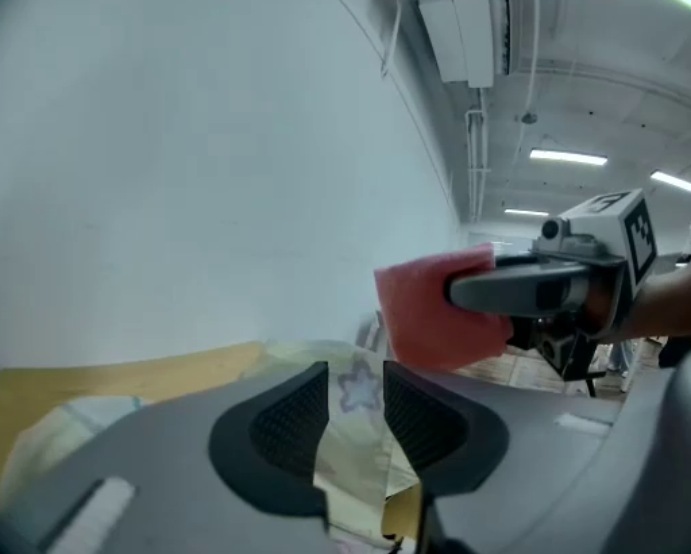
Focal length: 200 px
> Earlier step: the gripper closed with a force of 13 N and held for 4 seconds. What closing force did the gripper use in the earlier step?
It closed with a force of 13 N.
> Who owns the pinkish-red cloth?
I can't tell who owns it from a photo.
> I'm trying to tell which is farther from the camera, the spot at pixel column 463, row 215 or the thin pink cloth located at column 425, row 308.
spot at pixel column 463, row 215
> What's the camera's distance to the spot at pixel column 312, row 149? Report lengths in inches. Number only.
22.9
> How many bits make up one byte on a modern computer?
Eight bits
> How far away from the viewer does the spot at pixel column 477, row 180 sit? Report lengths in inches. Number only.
109.3
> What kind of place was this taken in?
It's a large indoor room with a plain pale wall and exposed pipes along the ceiling, like a workshop or lab.
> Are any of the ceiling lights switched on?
Yes, several ceiling lights are glowing.
